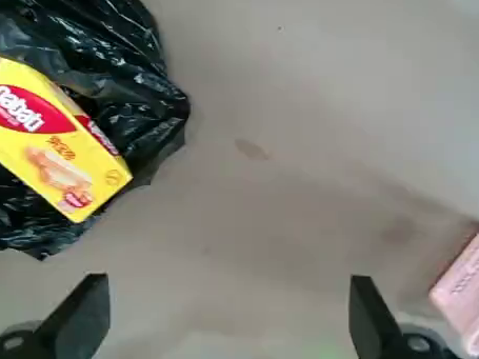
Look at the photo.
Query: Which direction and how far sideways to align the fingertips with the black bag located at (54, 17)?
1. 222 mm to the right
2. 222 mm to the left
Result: 2
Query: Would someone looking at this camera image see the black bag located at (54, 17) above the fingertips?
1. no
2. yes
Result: 2
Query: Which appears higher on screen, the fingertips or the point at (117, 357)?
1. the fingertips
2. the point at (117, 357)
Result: 1
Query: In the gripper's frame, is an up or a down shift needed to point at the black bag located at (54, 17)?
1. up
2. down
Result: 1
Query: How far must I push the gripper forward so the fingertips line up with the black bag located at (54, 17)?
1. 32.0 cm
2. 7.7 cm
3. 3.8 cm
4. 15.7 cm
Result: 1
